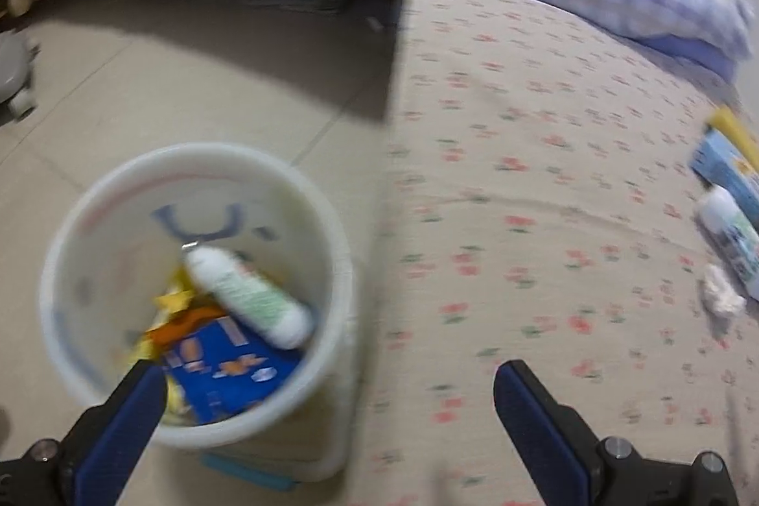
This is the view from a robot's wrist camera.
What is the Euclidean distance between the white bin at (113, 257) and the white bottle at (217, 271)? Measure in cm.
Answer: ~8.1cm
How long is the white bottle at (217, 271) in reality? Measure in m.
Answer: ~0.120m
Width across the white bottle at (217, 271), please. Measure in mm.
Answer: ~36mm
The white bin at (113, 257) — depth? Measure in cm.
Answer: ~26.3cm
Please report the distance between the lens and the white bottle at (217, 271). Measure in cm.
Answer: ~29.5cm
